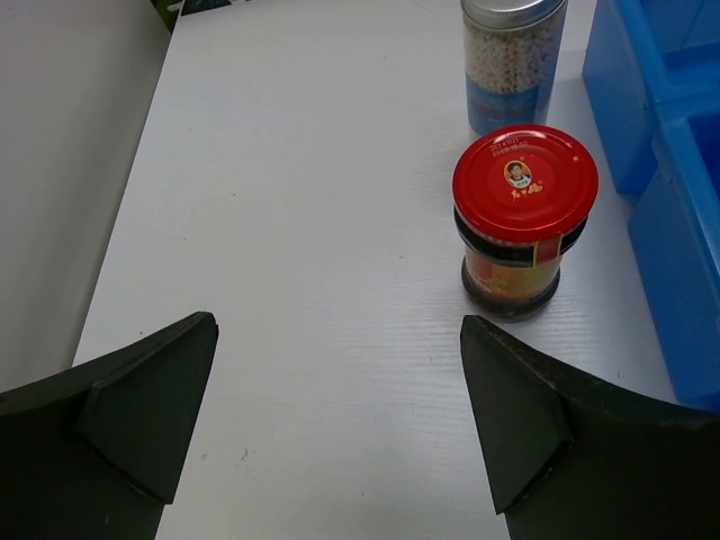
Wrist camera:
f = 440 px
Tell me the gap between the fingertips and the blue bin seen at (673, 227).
21.3 centimetres
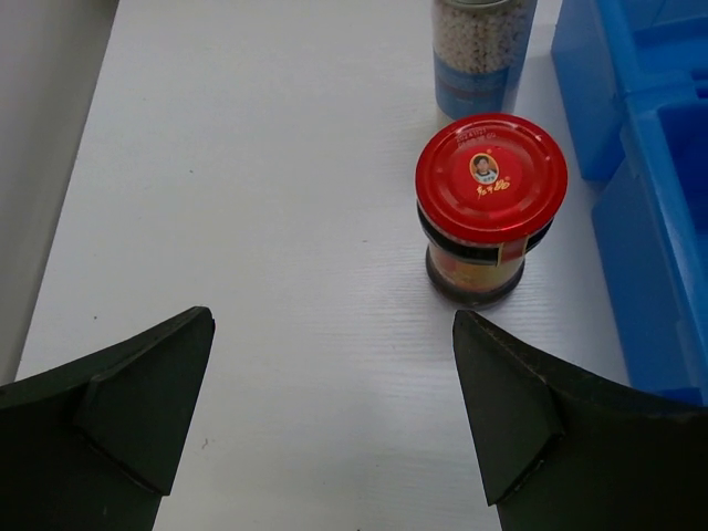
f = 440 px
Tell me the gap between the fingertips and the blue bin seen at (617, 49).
21.4 centimetres
